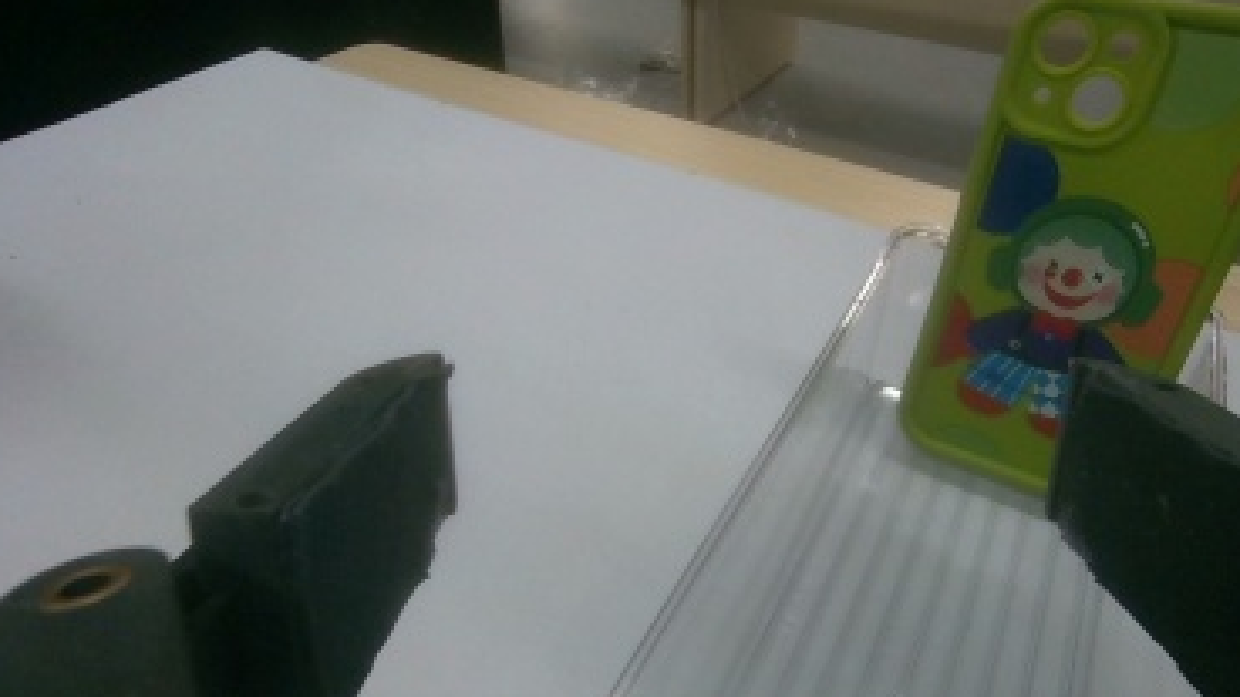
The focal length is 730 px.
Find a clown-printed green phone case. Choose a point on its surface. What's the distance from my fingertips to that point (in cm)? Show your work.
Where the fingertips would meet: pixel (741, 397), depth ≈ 11.2 cm
Clown-printed green phone case: pixel (1123, 223), depth ≈ 21.2 cm
Forward = object depth - fingertip depth = 21.2 - 11.2 = 10.0 cm
Right of the fingertips ≈ 12.0 cm
Down from the fingertips ≈ -4.3 cm
Straight-line distance = √(forward² + right² + down²) = √(10.0² + 12.0² + (-4.3)²) = 16.2 cm
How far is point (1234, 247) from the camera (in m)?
0.202
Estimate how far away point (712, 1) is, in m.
1.742
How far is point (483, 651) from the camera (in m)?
0.217
